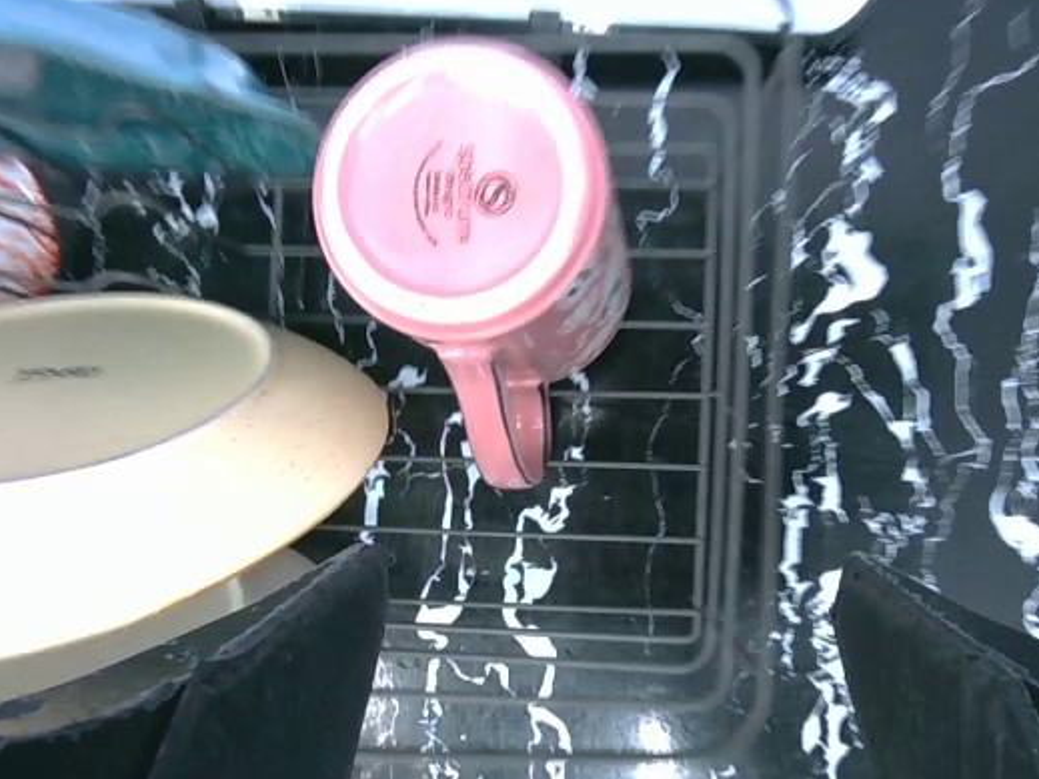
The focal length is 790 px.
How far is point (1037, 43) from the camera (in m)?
0.351
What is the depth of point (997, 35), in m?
0.352
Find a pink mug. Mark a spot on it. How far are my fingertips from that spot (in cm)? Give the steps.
Where the fingertips would meet: at (603, 571), depth ≈ 14.9 cm
Pink mug: at (469, 221), depth ≈ 22.2 cm
Ahead = object depth − fingertip depth = 22.2 − 14.9 = 7.3 cm
Right of the fingertips ≈ -3.9 cm
Down from the fingertips ≈ -9.0 cm
Straight-line distance = √(ahead² + right² + down²) = √(7.3² + (-3.9)² + (-9.0)²) = 12.2 cm
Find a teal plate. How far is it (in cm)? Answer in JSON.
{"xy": [91, 85], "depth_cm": 26.6}
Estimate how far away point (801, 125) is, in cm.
35.4
